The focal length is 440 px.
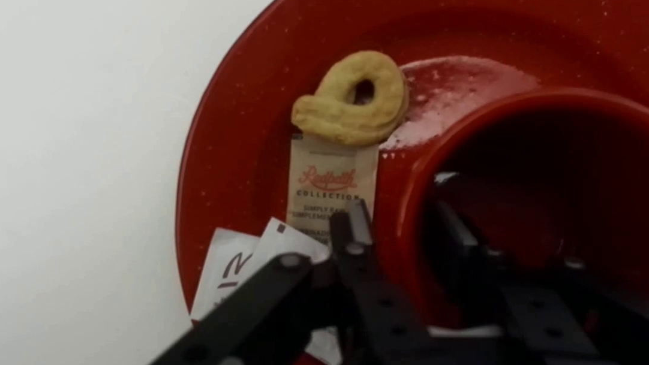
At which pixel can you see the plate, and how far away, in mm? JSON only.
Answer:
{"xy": [224, 147], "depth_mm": 202}

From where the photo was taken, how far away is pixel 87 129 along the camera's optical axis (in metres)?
0.23

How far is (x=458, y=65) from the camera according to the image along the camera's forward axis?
210mm

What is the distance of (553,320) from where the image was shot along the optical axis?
0.301 ft

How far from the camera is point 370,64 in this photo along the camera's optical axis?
0.646 feet

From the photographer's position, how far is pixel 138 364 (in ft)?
0.73

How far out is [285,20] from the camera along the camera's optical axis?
0.20 metres

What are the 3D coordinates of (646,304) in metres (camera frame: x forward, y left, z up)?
(0.103, -0.074, -0.028)

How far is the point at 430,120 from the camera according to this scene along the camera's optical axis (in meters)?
0.21

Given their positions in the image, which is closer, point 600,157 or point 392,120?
point 600,157

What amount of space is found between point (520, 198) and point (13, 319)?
26.7cm

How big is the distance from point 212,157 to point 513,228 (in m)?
0.14

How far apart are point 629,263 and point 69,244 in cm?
26.0

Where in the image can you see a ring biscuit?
[360,99]

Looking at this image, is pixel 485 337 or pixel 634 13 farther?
pixel 634 13

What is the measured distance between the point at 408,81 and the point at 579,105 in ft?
0.29

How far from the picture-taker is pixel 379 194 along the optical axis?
0.690 feet

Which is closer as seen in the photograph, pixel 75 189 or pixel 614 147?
pixel 614 147

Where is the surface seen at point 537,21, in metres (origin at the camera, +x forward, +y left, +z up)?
(0.199, -0.095, 0.072)
